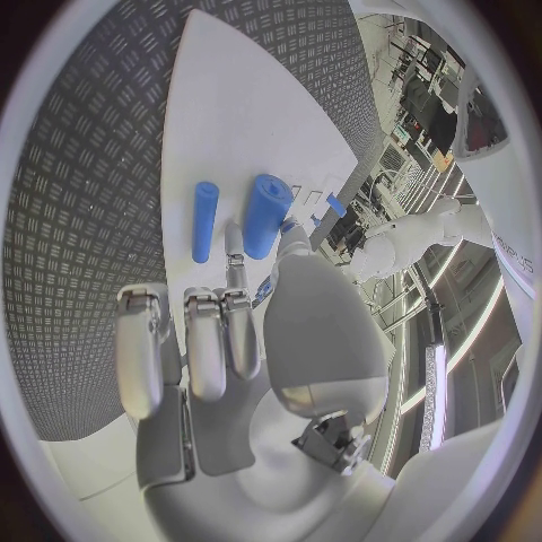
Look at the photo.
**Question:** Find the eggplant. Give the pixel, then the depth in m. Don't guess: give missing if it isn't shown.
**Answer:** missing

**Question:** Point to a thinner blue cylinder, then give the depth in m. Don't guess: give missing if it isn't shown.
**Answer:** 204,220, 0.09 m

